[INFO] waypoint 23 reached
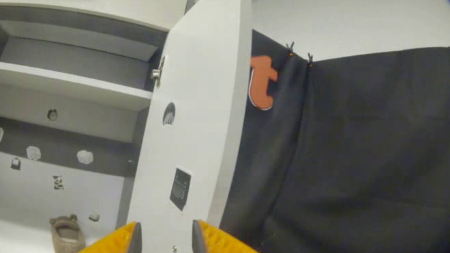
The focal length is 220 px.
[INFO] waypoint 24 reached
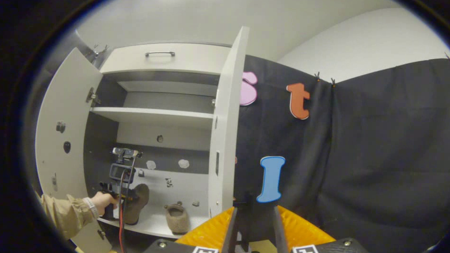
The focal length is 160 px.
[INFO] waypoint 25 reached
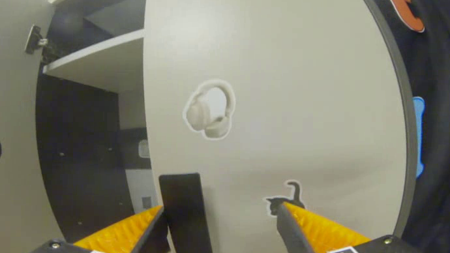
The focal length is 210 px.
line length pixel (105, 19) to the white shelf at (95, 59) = 7.8 in
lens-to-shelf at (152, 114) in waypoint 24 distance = 18.7 in
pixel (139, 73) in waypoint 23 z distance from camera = 24.7 in
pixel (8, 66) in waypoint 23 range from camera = 9.6 in
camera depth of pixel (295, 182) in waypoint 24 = 27.9 in
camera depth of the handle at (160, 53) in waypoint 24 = 18.1 in
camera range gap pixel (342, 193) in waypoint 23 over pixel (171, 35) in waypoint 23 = 14.5 in
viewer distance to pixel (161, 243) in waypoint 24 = 2.4 in
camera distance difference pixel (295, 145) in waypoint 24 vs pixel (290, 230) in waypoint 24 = 26.8 in
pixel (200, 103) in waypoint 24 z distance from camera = 29.0 in
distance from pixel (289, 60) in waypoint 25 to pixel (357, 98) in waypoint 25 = 2.8 in
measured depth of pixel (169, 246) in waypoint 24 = 2.4 in
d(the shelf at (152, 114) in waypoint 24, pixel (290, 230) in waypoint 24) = 20.0 in
